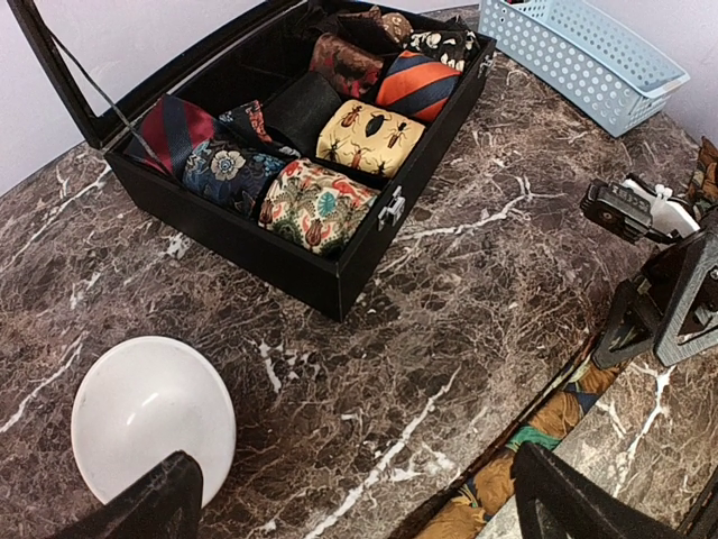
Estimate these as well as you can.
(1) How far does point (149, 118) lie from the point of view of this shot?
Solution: Approximately 27.7 centimeters.
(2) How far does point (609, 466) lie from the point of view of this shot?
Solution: Approximately 22.3 centimeters.
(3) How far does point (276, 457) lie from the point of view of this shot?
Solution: Approximately 23.8 centimeters.
